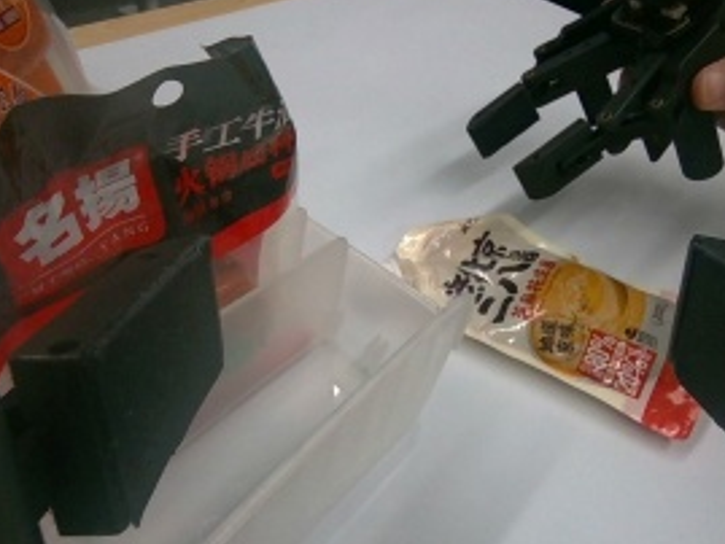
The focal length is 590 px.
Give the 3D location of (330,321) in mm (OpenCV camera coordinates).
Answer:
(-13, 22, 258)

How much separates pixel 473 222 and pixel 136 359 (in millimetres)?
265

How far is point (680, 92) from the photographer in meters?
0.26

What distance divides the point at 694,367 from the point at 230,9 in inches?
21.47

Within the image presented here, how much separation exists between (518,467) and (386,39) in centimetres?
39.2

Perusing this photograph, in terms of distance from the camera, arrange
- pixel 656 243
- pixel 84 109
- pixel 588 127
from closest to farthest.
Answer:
pixel 84 109 < pixel 588 127 < pixel 656 243

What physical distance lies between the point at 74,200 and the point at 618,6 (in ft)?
0.95

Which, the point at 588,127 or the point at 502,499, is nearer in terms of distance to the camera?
the point at 502,499

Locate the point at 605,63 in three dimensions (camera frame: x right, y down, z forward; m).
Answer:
(0.131, -0.113, 0.308)

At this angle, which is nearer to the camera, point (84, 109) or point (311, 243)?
point (84, 109)

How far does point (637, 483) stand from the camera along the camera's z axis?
0.23 m

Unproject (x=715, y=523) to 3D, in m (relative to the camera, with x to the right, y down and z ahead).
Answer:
(0.143, 0.102, 0.222)

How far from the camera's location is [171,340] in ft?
0.28

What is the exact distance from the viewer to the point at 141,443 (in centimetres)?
7.7

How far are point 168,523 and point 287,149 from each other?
0.444ft

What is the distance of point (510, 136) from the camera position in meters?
0.33

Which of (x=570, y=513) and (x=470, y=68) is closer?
(x=570, y=513)

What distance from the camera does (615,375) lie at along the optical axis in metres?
0.25

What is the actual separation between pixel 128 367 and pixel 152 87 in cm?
8.3

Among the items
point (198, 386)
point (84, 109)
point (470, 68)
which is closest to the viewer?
point (198, 386)

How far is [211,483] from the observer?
0.720ft

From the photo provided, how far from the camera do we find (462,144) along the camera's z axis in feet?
1.32

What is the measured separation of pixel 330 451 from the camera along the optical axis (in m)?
0.15
